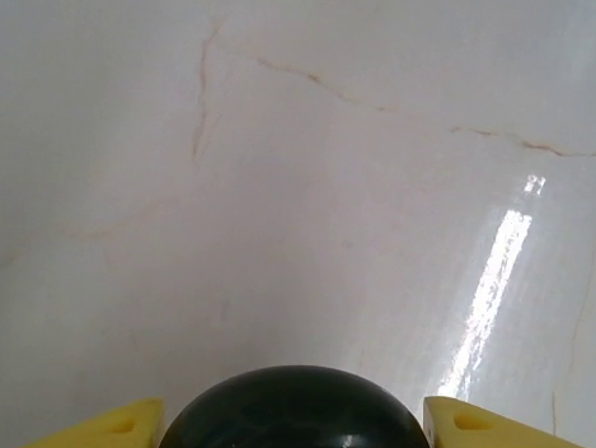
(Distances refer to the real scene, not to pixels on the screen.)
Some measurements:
The distance separating pixel <223, 320> and pixel <67, 438> is roughly 0.074 m.
Between pixel <356, 71> and pixel <135, 304>, the distance is 0.099 m.
Pixel <67, 438> has a depth from the camera of 0.074 m.
The scene depth at pixel <163, 269> is 0.147 m.
Along the camera's viewing axis, pixel <135, 304> is 0.145 m out.
Along the camera's viewing axis, pixel <356, 71> is 0.161 m out.
